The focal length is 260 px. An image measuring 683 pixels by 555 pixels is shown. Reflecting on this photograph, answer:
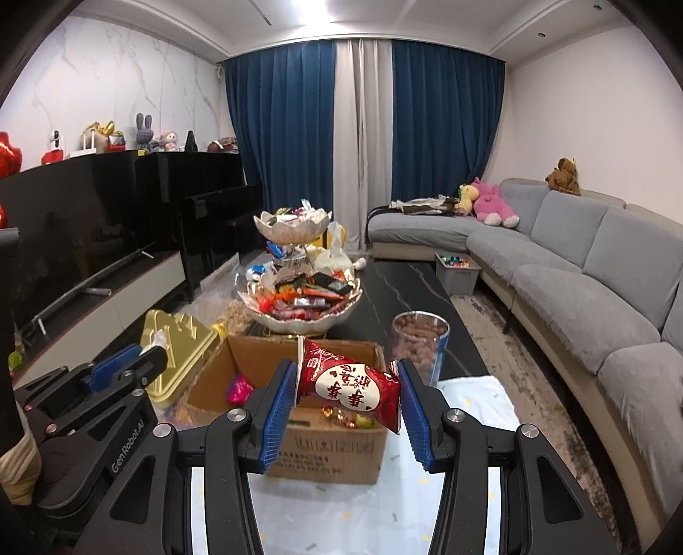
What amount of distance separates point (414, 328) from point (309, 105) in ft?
8.428

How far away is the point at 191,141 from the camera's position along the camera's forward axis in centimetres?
161.2

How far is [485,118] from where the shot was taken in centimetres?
201.7

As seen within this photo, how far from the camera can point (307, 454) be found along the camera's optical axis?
0.254 meters

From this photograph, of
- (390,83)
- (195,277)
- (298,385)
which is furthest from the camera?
(390,83)

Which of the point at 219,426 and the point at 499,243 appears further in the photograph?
the point at 499,243

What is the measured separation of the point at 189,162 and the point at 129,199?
595 mm

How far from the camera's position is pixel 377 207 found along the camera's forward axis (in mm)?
2558

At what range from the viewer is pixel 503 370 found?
39.86 inches

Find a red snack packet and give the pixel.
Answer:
(348, 387)

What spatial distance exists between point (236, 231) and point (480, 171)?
2466mm

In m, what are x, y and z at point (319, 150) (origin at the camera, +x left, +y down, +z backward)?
(0.258, -1.404, -2.303)

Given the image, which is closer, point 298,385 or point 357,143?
point 298,385

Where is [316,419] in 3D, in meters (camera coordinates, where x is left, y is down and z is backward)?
(0.048, 0.206, -0.397)

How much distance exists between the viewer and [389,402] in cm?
10.3

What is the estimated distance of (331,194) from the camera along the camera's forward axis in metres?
2.493

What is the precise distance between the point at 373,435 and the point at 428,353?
0.200 meters

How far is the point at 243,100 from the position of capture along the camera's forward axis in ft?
6.937
